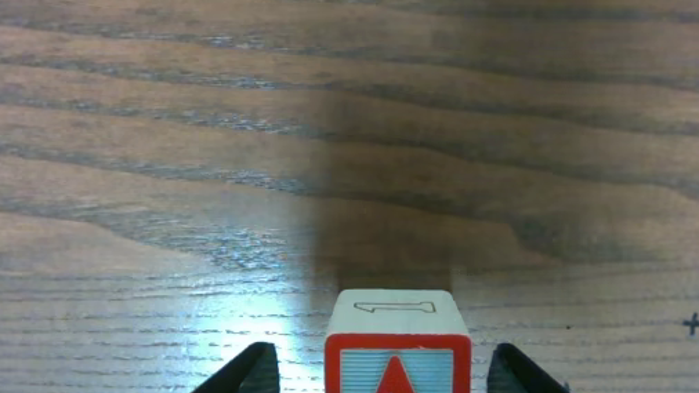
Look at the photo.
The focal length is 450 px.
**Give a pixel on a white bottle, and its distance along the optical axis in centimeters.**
no white bottle in this image

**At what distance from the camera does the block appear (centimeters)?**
8.8 cm

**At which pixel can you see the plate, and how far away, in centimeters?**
not in the image

